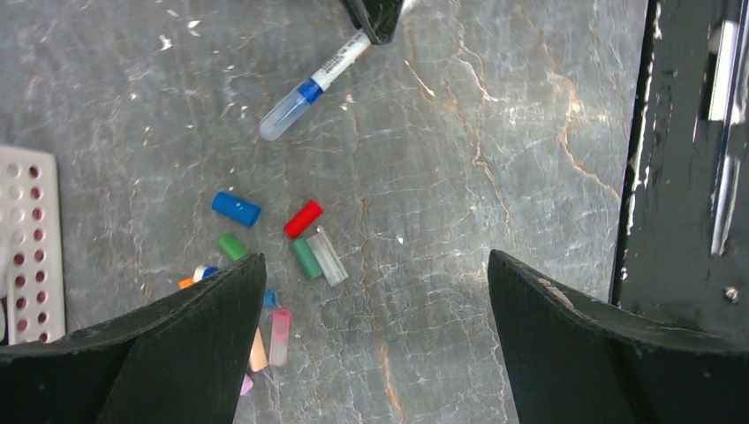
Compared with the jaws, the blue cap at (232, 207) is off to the left.
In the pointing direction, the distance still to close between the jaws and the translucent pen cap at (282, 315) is 4 centimeters.
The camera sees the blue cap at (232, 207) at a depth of 27 centimeters.
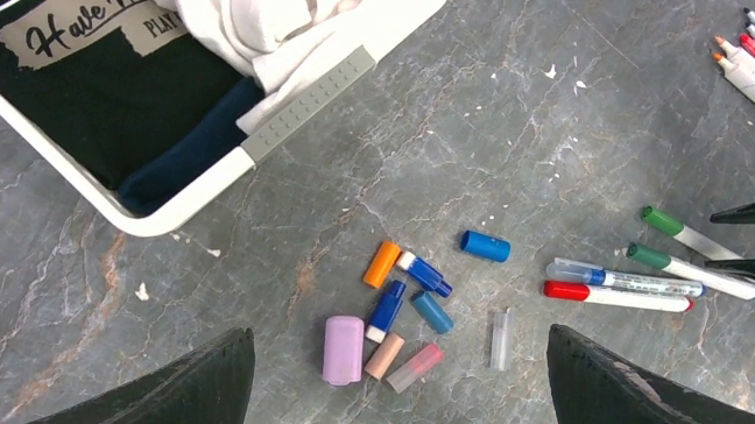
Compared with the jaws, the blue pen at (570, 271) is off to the right.
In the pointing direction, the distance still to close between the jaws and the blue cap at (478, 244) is 15 centimeters.
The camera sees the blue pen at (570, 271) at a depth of 36 centimeters.
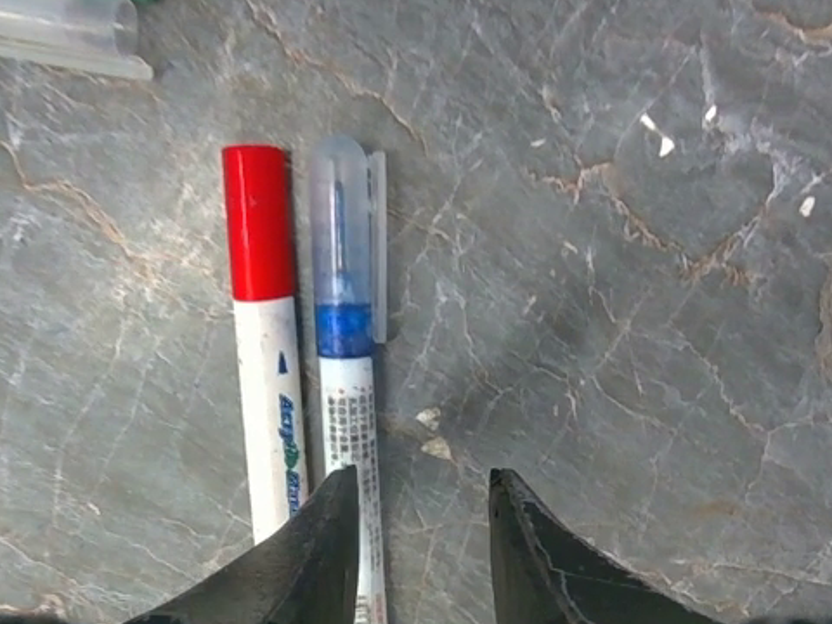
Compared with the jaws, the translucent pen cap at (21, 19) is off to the left.
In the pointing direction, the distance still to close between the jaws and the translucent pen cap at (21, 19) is 7 centimeters.
